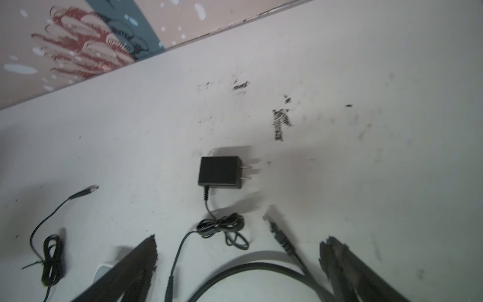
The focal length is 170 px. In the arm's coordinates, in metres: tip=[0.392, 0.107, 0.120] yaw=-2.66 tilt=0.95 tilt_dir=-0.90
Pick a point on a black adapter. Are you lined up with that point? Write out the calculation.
Black adapter: at (220, 169)
Where the gripper would land if lowered straight down: (263, 242)
Offset right in the image ≈ -0.043 m
Offset up in the image ≈ 0.073 m
Image right, in the arm's axes = (cos(yaw), sin(yaw)) = (cos(-2.66), sin(-2.66)) = (-0.886, -0.463)
Image up, in the arm's axes = (-sin(yaw), cos(yaw)) = (0.463, -0.886)
Move = offset right × image right + offset up × image up = -0.043 × (-0.886, -0.463) + 0.073 × (0.463, -0.886) = (0.072, -0.045) m
Goal = tip + move = (0.392, 0.107) + (0.072, -0.045) = (0.464, 0.062) m
Length of the move = √(0.072² + (-0.045)²) = 0.085 m
Lined up (within 0.02 m)? 0.085 ≥ 0.02, so no
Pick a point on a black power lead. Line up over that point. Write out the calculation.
Black power lead: at (52, 273)
Where the gripper would land if lowered straight down: (263, 242)
Offset right in the image ≈ -0.286 m
Offset up in the image ≈ -0.035 m
Image right, in the arm's axes = (cos(yaw), sin(yaw)) = (cos(-2.66), sin(-2.66)) = (-0.886, -0.463)
Image up, in the arm's axes = (-sin(yaw), cos(yaw)) = (0.463, -0.886)
Move = offset right × image right + offset up × image up = -0.286 × (-0.886, -0.463) + (-0.035) × (0.463, -0.886) = (0.237, 0.163) m
Goal = tip + move = (0.392, 0.107) + (0.237, 0.163) = (0.629, 0.270) m
Length of the move = √(0.237² + 0.163²) = 0.288 m
Lined up already (within 0.02 m)? 0.288 ≥ 0.02, so no
